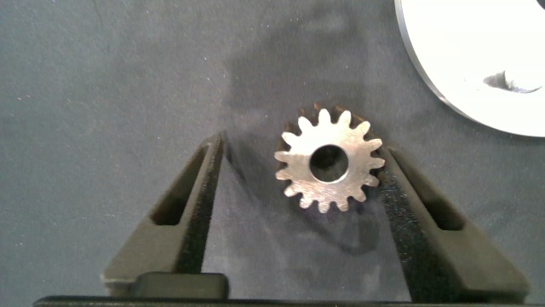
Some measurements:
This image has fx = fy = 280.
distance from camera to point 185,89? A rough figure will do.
about 0.13m
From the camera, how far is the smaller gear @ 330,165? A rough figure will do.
about 0.12m
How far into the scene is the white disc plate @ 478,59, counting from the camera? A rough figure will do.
about 0.11m
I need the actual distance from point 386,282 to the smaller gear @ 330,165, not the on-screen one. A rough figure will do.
about 0.08m
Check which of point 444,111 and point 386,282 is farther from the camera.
point 386,282
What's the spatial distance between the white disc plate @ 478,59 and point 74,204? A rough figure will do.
about 0.20m
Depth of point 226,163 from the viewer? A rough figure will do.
about 0.14m
